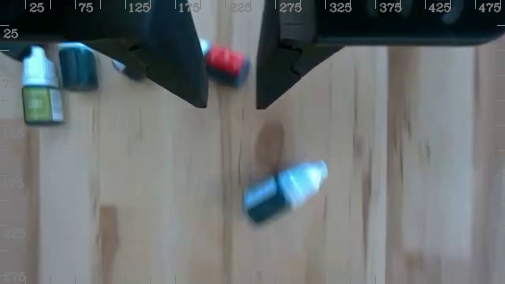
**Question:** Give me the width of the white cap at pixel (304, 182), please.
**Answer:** roughly 0.7 inches

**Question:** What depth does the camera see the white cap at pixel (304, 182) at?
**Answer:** roughly 5.2 inches

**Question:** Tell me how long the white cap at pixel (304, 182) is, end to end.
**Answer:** roughly 1.0 inches

